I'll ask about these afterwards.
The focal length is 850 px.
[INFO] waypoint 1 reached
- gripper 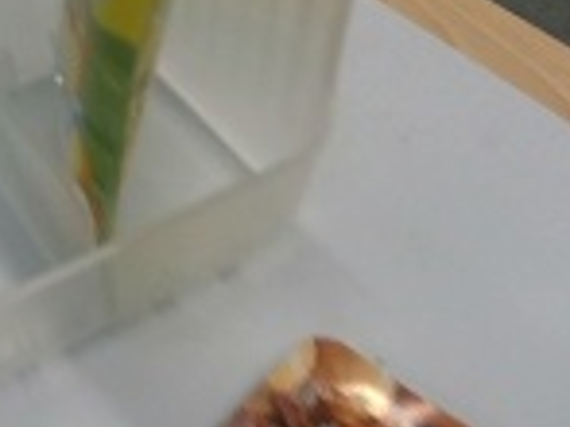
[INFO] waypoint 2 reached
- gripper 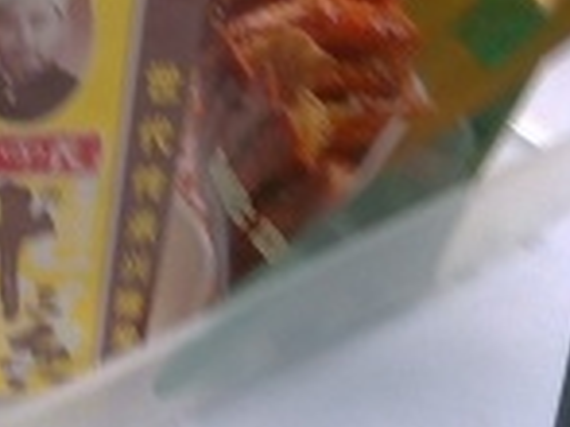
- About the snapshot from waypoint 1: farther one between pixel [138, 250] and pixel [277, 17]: pixel [277, 17]
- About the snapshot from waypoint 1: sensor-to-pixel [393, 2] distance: 42.8 cm
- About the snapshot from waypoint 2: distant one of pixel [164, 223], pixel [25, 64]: pixel [164, 223]
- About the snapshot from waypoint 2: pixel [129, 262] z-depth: 16.7 cm
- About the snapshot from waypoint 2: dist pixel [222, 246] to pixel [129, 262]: 3.4 cm
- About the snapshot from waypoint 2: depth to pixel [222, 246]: 19.7 cm
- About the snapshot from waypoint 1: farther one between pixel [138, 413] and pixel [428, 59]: pixel [428, 59]
